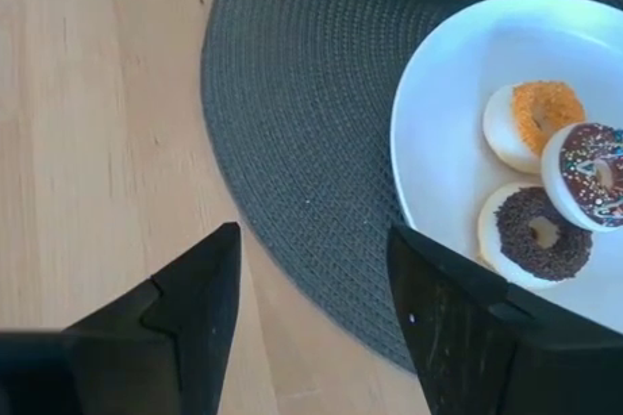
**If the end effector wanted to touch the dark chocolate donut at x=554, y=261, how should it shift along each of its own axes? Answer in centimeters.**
right 11.2 cm / down 4.6 cm / forward 7.1 cm

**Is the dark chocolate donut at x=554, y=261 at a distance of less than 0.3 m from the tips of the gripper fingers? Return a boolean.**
true

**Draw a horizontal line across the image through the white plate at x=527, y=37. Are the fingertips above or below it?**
below

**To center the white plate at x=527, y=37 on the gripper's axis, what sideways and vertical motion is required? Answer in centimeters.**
right 13.5 cm / up 4.4 cm

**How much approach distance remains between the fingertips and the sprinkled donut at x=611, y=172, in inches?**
3.2 in

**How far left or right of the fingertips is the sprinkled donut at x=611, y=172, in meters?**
right 0.134 m

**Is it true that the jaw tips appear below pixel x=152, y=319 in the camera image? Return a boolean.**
false

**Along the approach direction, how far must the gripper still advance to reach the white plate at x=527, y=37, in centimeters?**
17.2 cm

